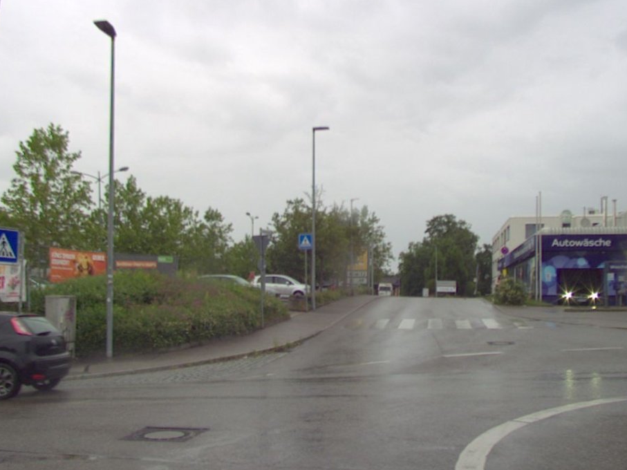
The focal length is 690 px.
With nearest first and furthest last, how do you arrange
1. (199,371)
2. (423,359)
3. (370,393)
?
(370,393)
(199,371)
(423,359)

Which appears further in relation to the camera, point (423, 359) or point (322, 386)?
point (423, 359)

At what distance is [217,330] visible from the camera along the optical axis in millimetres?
19129

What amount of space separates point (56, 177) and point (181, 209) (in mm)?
21103

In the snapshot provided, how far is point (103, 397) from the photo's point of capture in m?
11.1

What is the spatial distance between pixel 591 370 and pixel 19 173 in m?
35.0

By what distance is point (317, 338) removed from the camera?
71.4 ft

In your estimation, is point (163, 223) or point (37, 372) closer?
point (37, 372)

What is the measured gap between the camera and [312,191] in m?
35.0

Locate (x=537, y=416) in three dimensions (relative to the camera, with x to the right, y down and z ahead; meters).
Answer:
(2.75, 2.18, 8.38)

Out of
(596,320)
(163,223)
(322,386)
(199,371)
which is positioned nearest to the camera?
(322,386)

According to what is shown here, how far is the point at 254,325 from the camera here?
21.3 metres

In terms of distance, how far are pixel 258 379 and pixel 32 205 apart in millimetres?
28270

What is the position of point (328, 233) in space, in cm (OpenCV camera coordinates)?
(73, -4, 3404)

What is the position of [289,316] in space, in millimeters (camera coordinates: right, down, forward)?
(-926, 3087, 26472)

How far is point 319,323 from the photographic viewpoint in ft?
87.3

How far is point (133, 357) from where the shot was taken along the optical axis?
37.7 ft

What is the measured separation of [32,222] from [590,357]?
3181cm

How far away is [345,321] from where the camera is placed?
90.7 feet

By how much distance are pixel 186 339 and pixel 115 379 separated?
23.4 feet

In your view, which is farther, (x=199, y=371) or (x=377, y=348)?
(x=377, y=348)

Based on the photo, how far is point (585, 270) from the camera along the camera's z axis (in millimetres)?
41274

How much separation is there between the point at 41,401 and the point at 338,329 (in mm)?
14604
